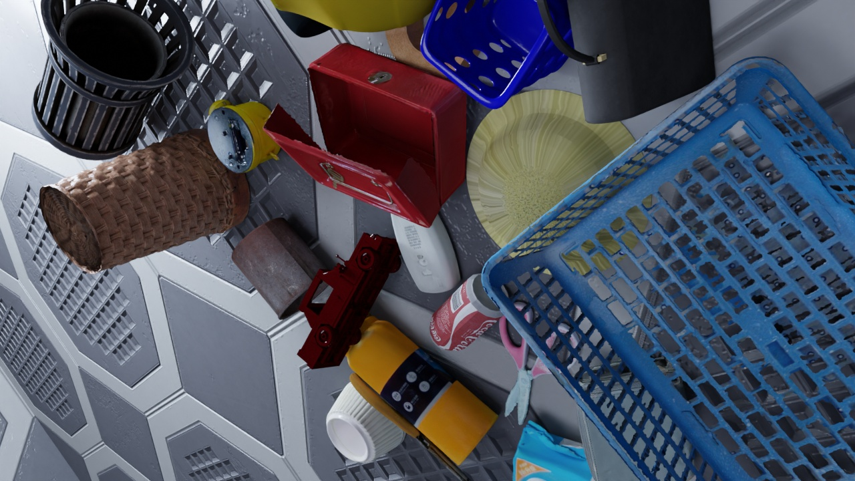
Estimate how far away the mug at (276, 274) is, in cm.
81.6
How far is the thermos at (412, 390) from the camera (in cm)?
76.1
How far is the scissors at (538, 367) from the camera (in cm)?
67.6
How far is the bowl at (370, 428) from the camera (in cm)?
87.2
